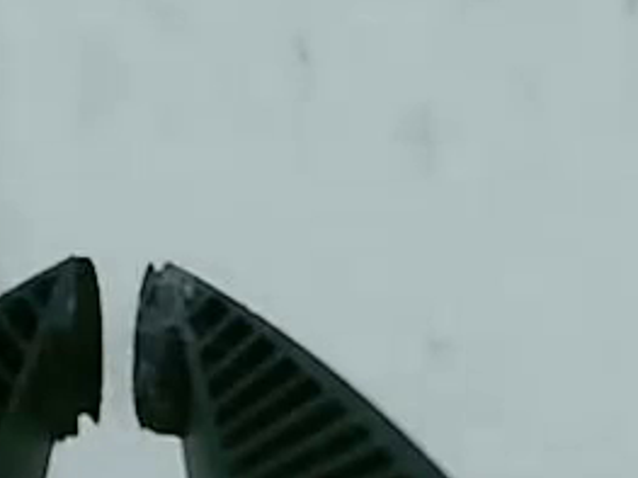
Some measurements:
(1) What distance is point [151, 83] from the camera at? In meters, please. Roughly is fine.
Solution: 0.16
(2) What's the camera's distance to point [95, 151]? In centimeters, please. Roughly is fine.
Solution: 15
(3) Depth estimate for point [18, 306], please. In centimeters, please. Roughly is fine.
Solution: 12
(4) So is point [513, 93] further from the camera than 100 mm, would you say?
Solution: yes
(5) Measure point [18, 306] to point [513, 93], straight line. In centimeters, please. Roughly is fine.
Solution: 10
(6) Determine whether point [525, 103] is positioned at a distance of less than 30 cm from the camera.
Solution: yes
